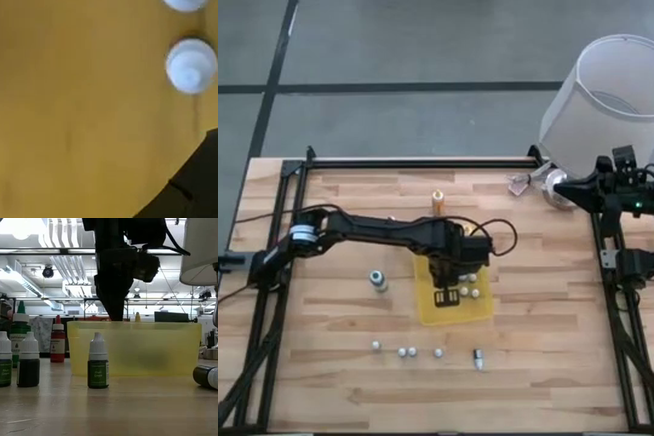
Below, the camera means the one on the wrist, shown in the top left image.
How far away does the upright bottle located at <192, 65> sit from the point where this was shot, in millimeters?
Depth: 128 mm.
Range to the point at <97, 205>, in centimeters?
20.2 cm, roughly.
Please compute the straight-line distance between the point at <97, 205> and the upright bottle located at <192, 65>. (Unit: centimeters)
About 9.8 cm.
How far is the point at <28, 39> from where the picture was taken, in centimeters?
It's 18.4 cm away.
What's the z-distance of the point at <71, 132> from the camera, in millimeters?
193 mm.
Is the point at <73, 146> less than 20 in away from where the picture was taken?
yes
